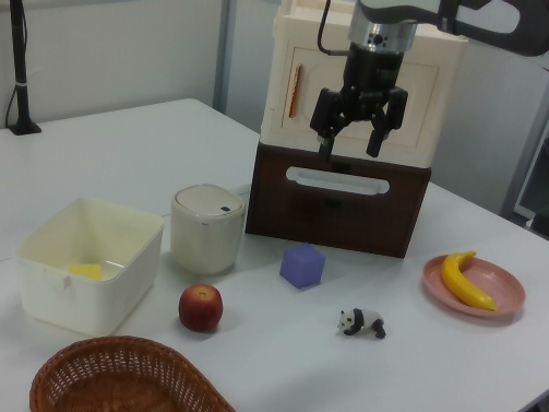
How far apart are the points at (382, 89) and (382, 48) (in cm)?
5.8
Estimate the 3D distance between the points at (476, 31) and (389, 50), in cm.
23.1
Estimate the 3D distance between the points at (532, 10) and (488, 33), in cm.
4.6
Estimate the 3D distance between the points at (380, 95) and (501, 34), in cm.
30.6
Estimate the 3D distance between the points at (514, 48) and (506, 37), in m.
0.01
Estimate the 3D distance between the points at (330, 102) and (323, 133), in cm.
4.6
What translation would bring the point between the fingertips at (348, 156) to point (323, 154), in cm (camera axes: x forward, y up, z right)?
-3.4, -0.2, -4.4
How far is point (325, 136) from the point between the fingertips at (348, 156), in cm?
7.1
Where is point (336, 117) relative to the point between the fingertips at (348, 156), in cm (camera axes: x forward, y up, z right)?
-5.0, 4.9, -2.8
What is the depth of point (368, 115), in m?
0.97
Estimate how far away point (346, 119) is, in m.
0.95
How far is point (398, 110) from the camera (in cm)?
98.7
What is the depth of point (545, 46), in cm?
63.4
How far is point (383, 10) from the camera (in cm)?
74.7
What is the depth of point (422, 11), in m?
0.71
